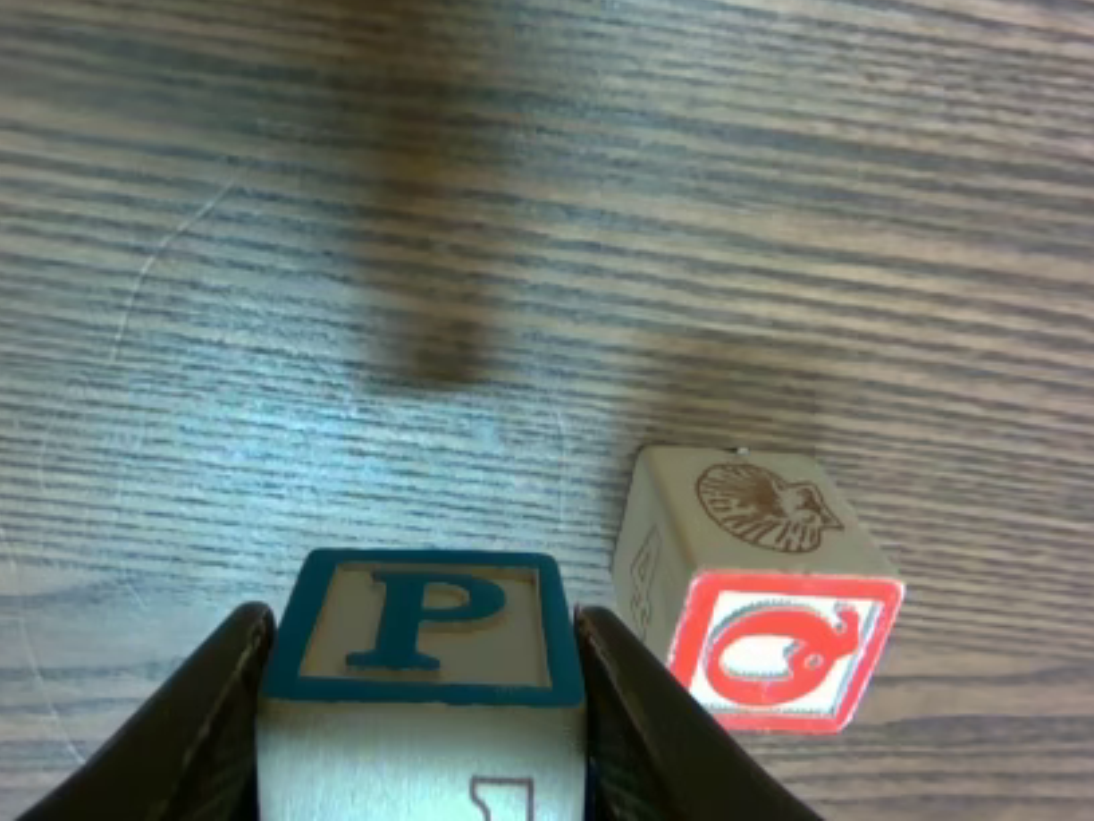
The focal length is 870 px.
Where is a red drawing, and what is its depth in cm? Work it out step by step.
Pixel: (824, 642)
Endpoints: (706, 658), (848, 653)
Apparent span = √((848 - 706)² + (658 - 653)²) = 142 px
Physical span ≈ 2.0 cm
Depth = focal length · physical span / apparent span = 870 · 2.0 / 142 = 12.3 cm
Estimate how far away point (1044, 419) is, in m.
0.14
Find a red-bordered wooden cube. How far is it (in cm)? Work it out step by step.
Pixel: (760, 588)
Endpoints: (619, 582), (902, 600)
Apparent span = √((902 - 619)² + (600 - 582)²) = 284 px
Physical span ≈ 4.1 cm
Depth = focal length · physical span / apparent span = 870 · 4.1 / 284 = 12.6 cm
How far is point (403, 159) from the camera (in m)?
0.12
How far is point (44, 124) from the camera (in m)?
0.12
